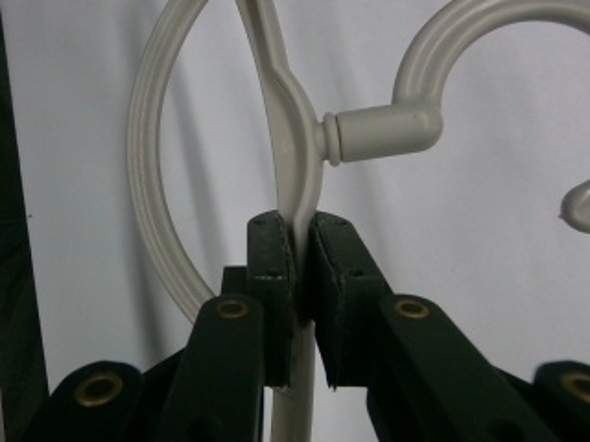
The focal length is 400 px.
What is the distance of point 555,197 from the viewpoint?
0.22m

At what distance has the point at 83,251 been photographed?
0.17m

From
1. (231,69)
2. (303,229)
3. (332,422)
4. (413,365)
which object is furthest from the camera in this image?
(231,69)

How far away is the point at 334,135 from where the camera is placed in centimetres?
8.6

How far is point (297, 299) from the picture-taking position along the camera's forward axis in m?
0.09

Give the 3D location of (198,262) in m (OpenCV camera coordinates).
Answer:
(-0.045, 0.019, 0.183)

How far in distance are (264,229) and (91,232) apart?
0.12 m

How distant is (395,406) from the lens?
0.205 feet

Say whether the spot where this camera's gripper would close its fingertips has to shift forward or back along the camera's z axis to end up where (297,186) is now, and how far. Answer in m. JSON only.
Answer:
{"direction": "back", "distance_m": 0.024}

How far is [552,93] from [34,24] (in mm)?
278

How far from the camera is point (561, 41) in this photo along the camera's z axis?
9.56 inches

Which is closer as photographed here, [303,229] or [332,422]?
[303,229]

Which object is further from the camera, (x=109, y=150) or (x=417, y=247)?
(x=417, y=247)

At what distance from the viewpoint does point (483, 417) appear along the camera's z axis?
47 mm

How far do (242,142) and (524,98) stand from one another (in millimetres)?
159

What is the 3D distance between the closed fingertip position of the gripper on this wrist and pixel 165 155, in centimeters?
10.4

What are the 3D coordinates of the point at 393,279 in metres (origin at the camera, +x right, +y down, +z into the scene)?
(0.047, 0.028, 0.198)

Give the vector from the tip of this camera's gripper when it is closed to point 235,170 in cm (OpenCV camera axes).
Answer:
(-2.8, -3.1, 8.0)

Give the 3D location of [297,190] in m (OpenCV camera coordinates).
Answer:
(0.000, -0.007, 0.089)

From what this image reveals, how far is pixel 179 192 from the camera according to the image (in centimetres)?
18.6

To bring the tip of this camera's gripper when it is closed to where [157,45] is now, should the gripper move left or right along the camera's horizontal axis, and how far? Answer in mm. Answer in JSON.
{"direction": "left", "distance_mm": 31}

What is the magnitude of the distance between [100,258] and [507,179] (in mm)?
208

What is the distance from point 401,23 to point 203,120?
12.3cm

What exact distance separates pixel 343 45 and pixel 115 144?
0.13 metres

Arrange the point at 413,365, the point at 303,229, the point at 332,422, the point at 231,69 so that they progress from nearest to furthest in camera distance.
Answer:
the point at 413,365, the point at 303,229, the point at 332,422, the point at 231,69

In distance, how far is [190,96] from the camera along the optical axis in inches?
7.70
